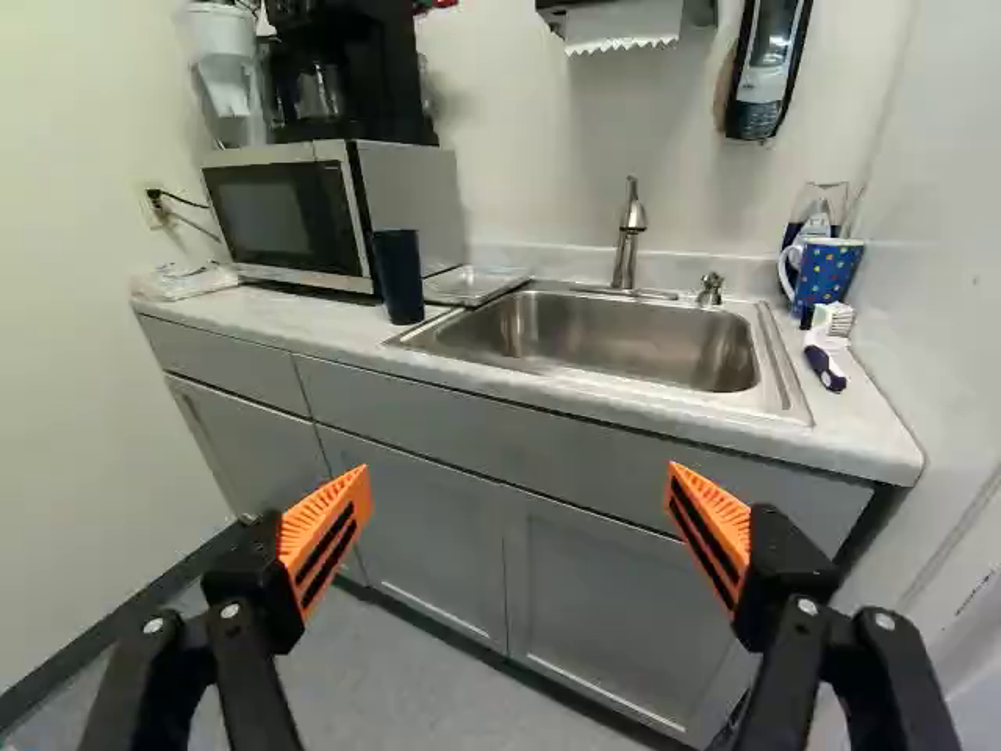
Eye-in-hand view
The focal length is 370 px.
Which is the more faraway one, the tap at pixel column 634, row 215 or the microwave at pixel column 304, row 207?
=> The microwave is farther.
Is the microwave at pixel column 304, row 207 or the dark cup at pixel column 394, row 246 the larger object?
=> The microwave, at its longest.
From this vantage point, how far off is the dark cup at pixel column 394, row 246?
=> 62.5 cm.
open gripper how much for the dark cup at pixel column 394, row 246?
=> 7.1 cm wide.
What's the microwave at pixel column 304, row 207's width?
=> Just about 27.9 cm.
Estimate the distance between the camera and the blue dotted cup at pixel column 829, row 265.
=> Its depth is about 60.9 cm.
